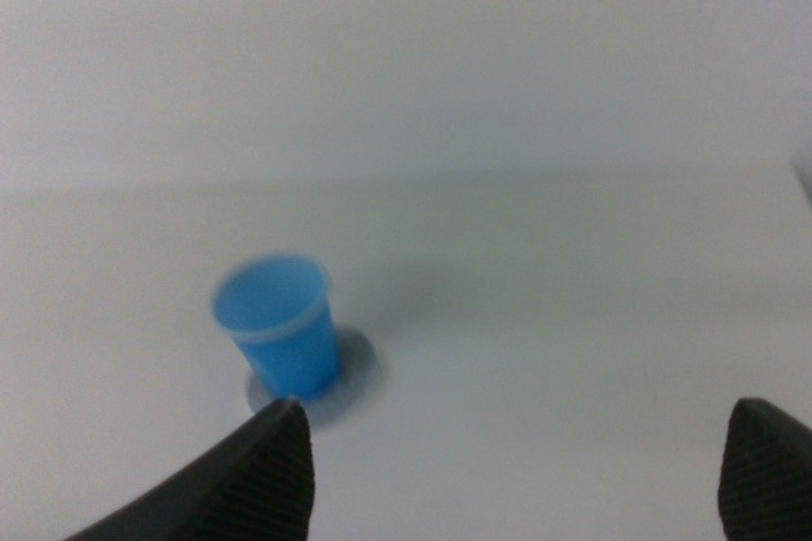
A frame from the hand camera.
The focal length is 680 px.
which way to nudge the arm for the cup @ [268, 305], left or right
left
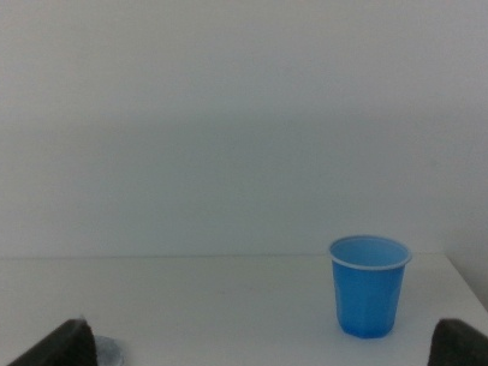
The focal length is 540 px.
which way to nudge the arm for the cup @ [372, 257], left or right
right
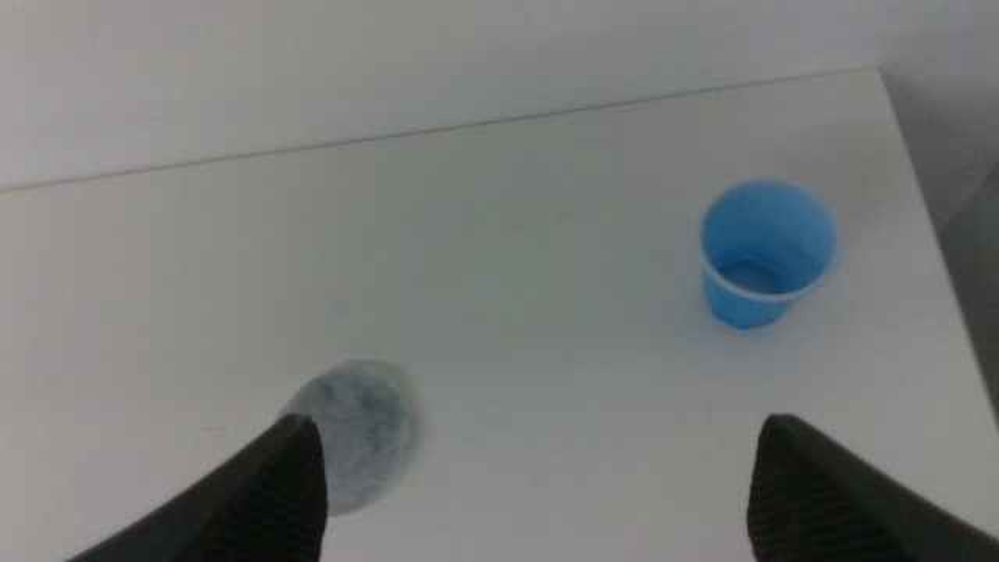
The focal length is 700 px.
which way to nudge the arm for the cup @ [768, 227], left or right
right
